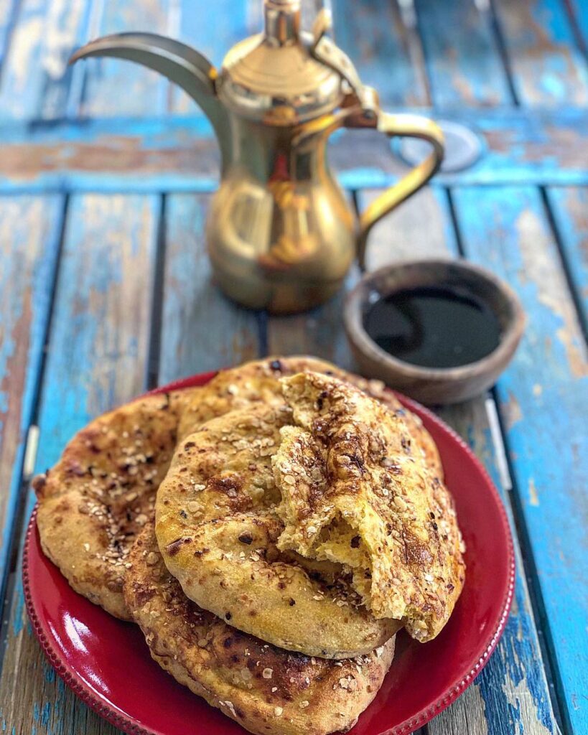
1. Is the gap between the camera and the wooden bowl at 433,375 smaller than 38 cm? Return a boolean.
False
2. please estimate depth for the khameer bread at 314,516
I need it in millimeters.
576 mm
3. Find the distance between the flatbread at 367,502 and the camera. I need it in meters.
0.580 m
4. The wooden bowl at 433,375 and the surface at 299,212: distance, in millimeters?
133 mm
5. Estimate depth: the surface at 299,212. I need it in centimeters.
75.9 cm
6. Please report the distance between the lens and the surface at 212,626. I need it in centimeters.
58.3 cm
